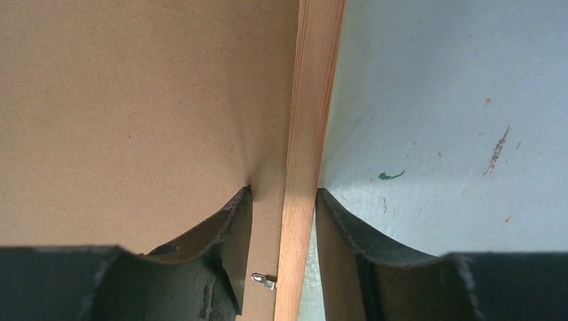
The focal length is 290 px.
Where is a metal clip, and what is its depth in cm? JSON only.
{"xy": [259, 277], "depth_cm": 19.4}
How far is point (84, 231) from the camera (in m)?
0.22
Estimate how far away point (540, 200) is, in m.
0.13
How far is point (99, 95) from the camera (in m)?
0.15
